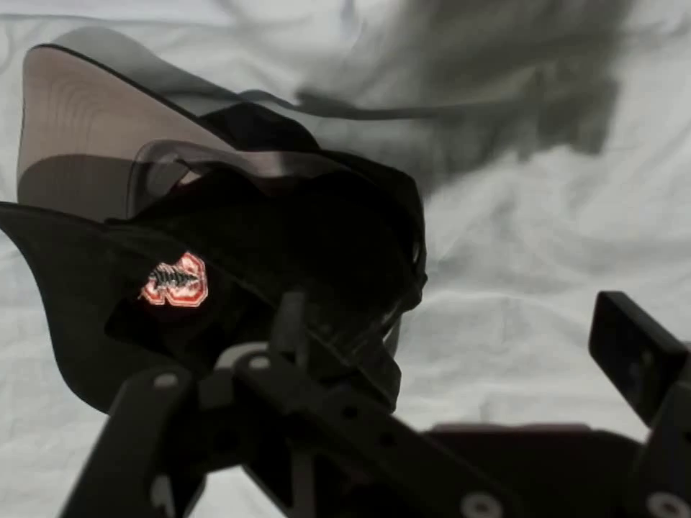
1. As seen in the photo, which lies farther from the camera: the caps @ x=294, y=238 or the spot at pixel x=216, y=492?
It would be the spot at pixel x=216, y=492.
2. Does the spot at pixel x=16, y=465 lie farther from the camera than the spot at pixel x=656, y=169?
yes
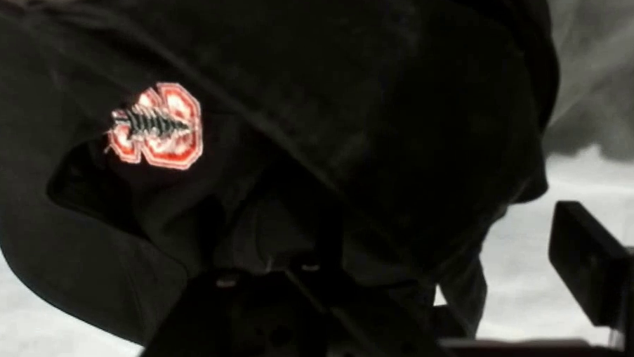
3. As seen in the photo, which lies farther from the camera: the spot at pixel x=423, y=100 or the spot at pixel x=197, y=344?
It would be the spot at pixel x=423, y=100.
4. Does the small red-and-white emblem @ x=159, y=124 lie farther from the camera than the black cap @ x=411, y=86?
yes
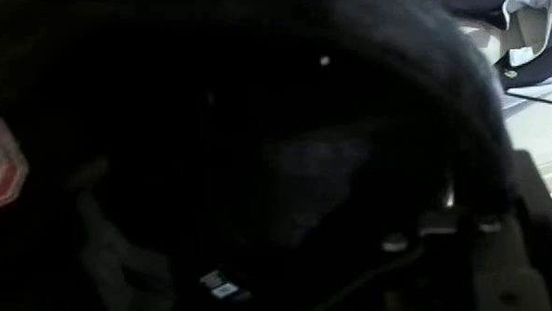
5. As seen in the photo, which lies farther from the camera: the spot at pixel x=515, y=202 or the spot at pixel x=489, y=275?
It would be the spot at pixel x=515, y=202.
